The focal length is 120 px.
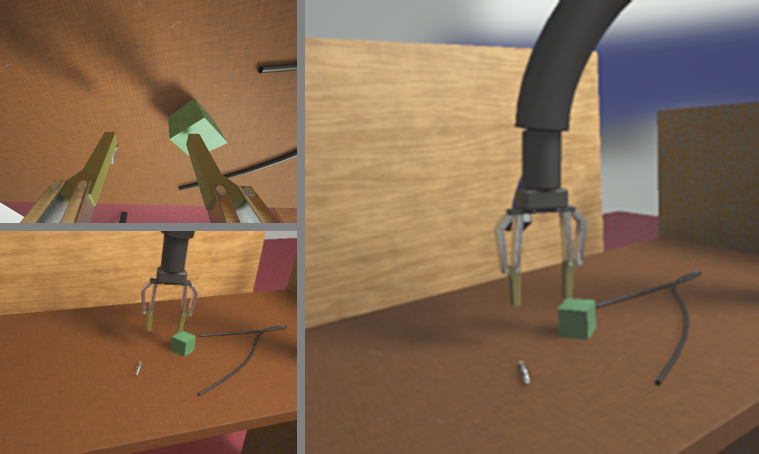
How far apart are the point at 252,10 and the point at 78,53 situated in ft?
0.530

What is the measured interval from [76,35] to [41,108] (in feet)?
0.388

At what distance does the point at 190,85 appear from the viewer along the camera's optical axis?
0.445ft

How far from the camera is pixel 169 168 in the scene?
21.4 cm

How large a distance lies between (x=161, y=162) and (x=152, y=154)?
2.3 cm

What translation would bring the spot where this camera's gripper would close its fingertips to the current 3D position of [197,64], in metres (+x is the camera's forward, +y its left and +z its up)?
(0.011, -0.047, 0.072)

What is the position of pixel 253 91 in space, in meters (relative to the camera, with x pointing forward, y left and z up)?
(0.132, -0.112, 0.022)

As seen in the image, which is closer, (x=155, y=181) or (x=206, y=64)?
(x=206, y=64)

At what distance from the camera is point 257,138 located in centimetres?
16.3

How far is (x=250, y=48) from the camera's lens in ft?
0.367

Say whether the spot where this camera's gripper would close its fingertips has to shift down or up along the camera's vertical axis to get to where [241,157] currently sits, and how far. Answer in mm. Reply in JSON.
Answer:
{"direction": "down", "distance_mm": 45}

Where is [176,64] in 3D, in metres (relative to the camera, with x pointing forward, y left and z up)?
(0.125, -0.029, 0.048)

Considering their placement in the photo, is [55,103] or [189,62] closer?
[189,62]

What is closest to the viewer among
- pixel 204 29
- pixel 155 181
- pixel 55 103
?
pixel 204 29

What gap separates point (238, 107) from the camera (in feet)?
0.470

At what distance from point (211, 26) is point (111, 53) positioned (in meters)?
0.095

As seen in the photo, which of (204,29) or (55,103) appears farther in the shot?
(55,103)

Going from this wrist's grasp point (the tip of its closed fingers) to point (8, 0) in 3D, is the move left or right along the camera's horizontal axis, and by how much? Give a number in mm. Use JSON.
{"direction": "left", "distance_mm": 129}

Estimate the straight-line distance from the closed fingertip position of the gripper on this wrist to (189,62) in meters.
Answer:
0.084

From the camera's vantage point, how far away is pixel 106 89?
14.8 centimetres

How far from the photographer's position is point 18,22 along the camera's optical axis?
11.9cm

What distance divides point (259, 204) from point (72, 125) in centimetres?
21.0

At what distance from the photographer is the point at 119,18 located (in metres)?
0.110

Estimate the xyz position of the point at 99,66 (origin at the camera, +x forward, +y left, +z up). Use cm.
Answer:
(13.4, 5.4, 4.9)

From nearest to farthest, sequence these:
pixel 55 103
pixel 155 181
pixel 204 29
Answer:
pixel 204 29, pixel 55 103, pixel 155 181

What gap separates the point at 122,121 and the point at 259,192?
280 mm

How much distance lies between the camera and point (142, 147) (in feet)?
0.634
